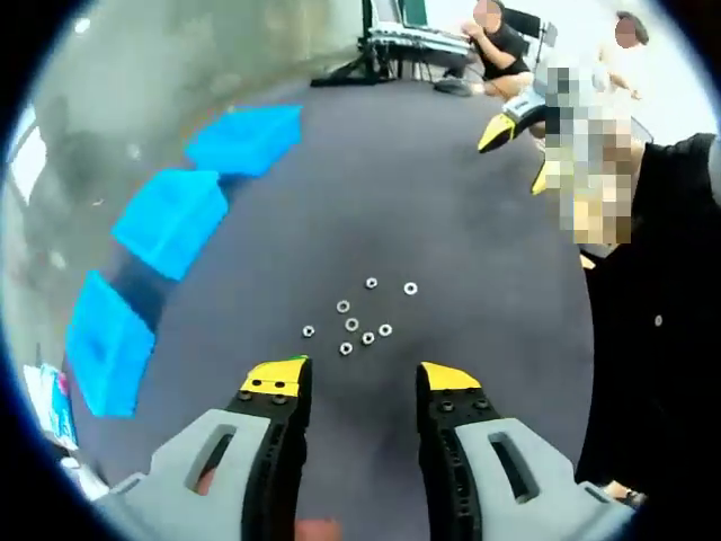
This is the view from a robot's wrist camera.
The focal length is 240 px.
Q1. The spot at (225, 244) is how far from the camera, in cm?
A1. 21.9 centimeters.

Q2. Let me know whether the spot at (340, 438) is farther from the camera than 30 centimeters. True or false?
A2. False.

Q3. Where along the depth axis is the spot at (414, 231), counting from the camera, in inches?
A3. 8.6 inches.

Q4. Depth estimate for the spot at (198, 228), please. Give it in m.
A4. 0.208 meters.

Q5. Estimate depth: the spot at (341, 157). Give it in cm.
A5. 29.3 centimeters.

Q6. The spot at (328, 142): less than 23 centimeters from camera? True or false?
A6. False.

